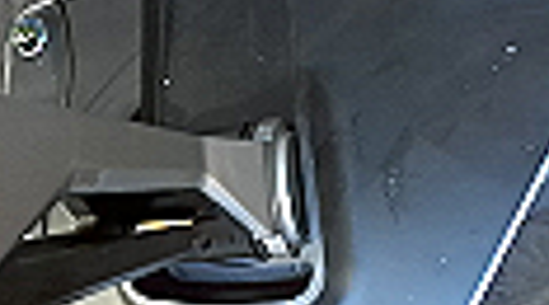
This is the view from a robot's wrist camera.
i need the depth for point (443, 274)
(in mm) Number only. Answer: 373
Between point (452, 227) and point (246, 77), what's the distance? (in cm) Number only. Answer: 26.8
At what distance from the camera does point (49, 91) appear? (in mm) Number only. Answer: 531
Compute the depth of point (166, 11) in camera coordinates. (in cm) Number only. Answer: 54.5
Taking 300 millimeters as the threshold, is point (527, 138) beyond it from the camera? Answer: yes
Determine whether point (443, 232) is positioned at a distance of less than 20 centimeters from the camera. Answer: no
